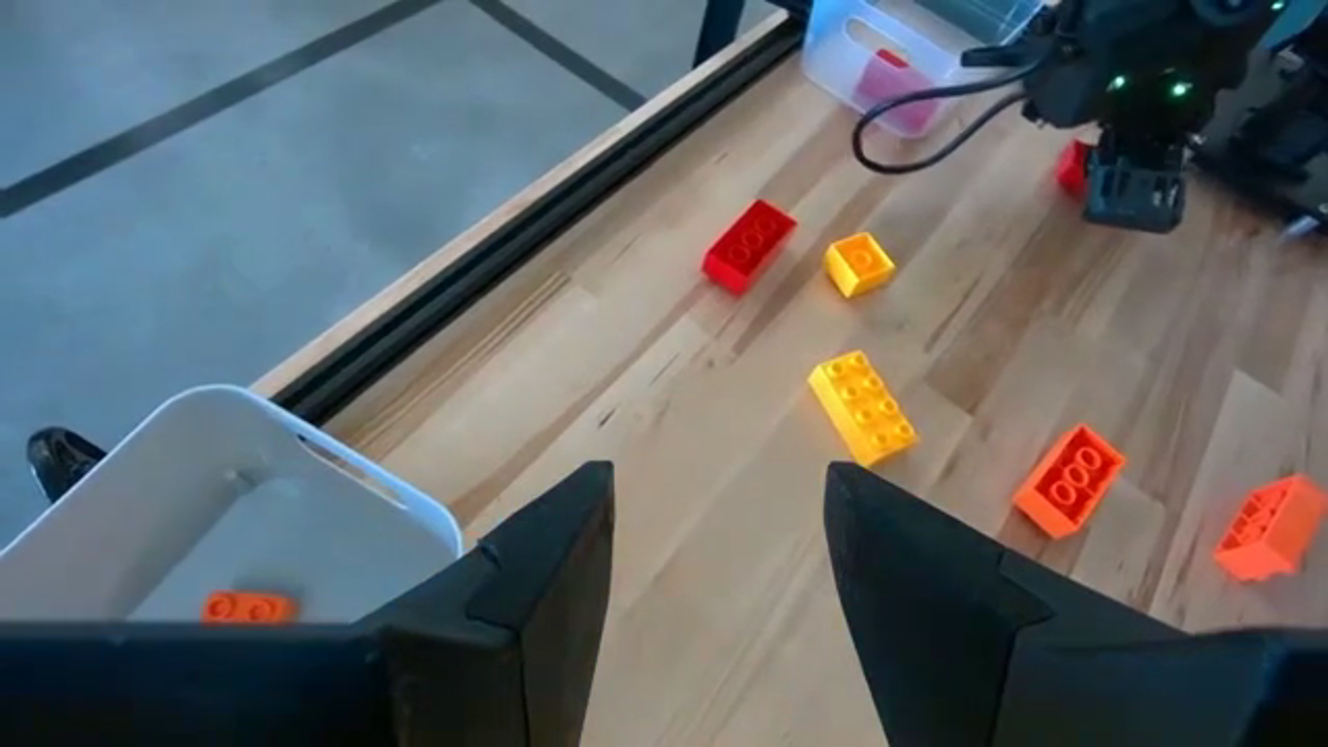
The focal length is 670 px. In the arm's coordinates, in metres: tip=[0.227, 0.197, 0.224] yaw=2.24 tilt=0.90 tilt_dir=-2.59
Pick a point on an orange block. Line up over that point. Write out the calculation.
Orange block: pixel (247, 609)
Where the gripper would land: (623, 685)
Offset right in the picture ≈ -0.168 m
Offset up in the picture ≈ 0.026 m
Picture right, in the arm's axes = (cos(yaw), sin(yaw)) = (cos(2.24), sin(2.24)) = (-0.620, 0.784)
Picture up, in the arm's axes = (-sin(yaw), cos(yaw)) = (-0.784, -0.620)
Move = offset right × picture right + offset up × picture up = -0.168 × (-0.620, 0.784) + 0.026 × (-0.784, -0.620) = (0.084, -0.148) m
Goal = tip + move = (0.227, 0.197) + (0.084, -0.148) = (0.311, 0.049) m
Length of the move = √(0.084² + (-0.148)²) = 0.170 m
Lined up to begin with (within 0.02 m)? 0.170 ≥ 0.02, so no
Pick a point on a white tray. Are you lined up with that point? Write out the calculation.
White tray: pixel (229, 488)
Where the gripper would land: (623, 685)
Offset right in the picture ≈ -0.192 m
Offset up in the picture ≈ 0.081 m
Picture right, in the arm's axes = (cos(yaw), sin(yaw)) = (cos(2.24), sin(2.24)) = (-0.620, 0.784)
Picture up, in the arm's axes = (-sin(yaw), cos(yaw)) = (-0.784, -0.620)
Move = offset right × picture right + offset up × picture up = -0.192 × (-0.620, 0.784) + 0.081 × (-0.784, -0.620) = (0.056, -0.201) m
Goal = tip + move = (0.227, 0.197) + (0.056, -0.201) = (0.283, -0.004) m
Length of the move = √(0.056² + (-0.201)²) = 0.209 m
Lined up (within 0.02 m)? 0.209 ≥ 0.02, so no
